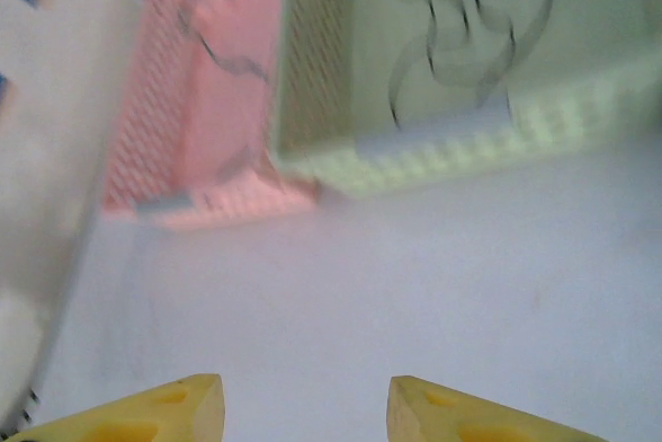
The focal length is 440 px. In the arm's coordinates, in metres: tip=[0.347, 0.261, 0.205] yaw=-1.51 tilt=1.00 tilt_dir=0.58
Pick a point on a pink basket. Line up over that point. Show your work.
Pink basket: at (190, 165)
Spot straight below the gripper: (521, 400)
Gap right in the image ~ -0.297 m
Gap up in the image ~ 0.240 m
Image right, in the arm's axes = (cos(yaw), sin(yaw)) = (cos(-1.51), sin(-1.51)) = (0.061, -0.998)
Image up, in the arm's axes = (-sin(yaw), cos(yaw)) = (0.998, 0.061)
Move = gap right * image right + gap up * image up = -0.297 * (0.061, -0.998) + 0.240 * (0.998, 0.061) = (0.221, 0.311) m
Target = tip + move = (0.347, 0.261) + (0.221, 0.311) = (0.568, 0.572) m
Length of the move = sqrt(0.221**2 + 0.311**2) = 0.382 m
Lined up before the move (within 0.02 m)? 0.382 >= 0.02, so no
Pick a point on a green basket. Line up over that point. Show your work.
Green basket: at (533, 62)
Spot straight below the gripper: (521, 400)
Gap right in the image ~ 0.040 m
Gap up in the image ~ 0.196 m
Image right, in the arm's axes = (cos(yaw), sin(yaw)) = (cos(-1.51), sin(-1.51)) = (0.061, -0.998)
Image up, in the arm's axes = (-sin(yaw), cos(yaw)) = (0.998, 0.061)
Move = gap right * image right + gap up * image up = 0.040 * (0.061, -0.998) + 0.196 * (0.998, 0.061) = (0.198, -0.028) m
Target = tip + move = (0.347, 0.261) + (0.198, -0.028) = (0.545, 0.233) m
Length of the move = sqrt(0.198**2 + (-0.028)**2) = 0.200 m
Lined up before the move (within 0.02 m)? 0.200 >= 0.02, so no
